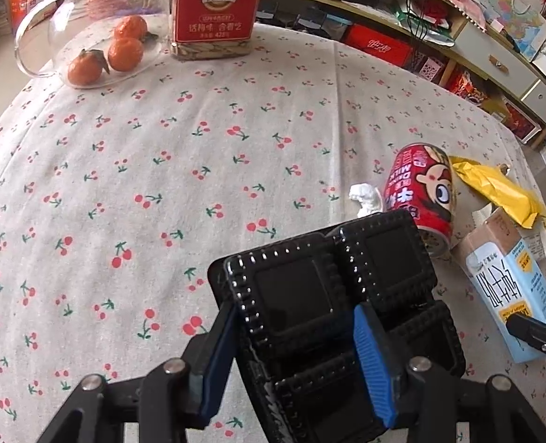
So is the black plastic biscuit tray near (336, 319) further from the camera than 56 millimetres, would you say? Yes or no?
yes

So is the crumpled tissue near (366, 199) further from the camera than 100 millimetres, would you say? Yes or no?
yes

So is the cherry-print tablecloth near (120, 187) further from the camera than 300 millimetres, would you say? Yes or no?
no

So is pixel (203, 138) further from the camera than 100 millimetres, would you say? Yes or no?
yes

